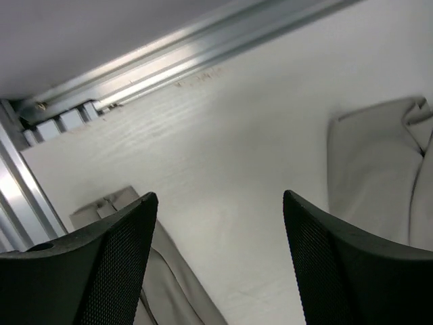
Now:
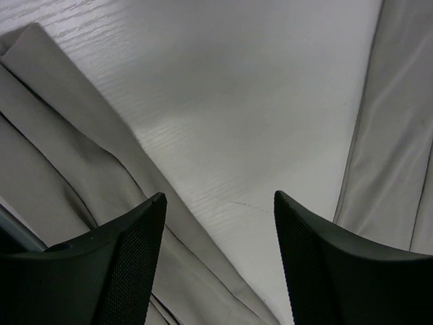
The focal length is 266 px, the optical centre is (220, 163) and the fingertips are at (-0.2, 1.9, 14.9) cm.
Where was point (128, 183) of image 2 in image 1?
[167, 271]
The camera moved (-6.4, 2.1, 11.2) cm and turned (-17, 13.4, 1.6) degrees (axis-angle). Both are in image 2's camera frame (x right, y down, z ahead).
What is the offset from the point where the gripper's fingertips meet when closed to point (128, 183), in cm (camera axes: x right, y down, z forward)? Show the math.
Match in image 1: (167, 271)
Lens distortion: small
With the camera's turn undone = (167, 271) rotated by (17, -13.4, -1.6) degrees = (106, 193)
Parallax in x = 106 - 128 = -22 px
Pixels from centre = 106 - 220 = -114 px
Depth = (focal length · move right - pixels from centre · move ahead) / parallax = (266 · (-6.4) - (-114) · 11.2) / (-22) = (-1702.4 - (-1276.8)) / (-22) = -425.6 / (-22) = 19.3 cm
Right of the camera = (x - centre x) · depth / focal length = (128 - 220) · 19.3 / 266 = -6.7 cm
Down from the camera = (y - centre y) · depth / focal length = (183 - 163) · 19.3 / 266 = 1.5 cm
Offset = (right, down, depth) - fingertips = (-6.7, 1.5, 19.3) - (-0.2, 1.9, 14.9) = (-6.5, -0.4, 4.4) cm
If I closed now, would that point be between the fingertips? no
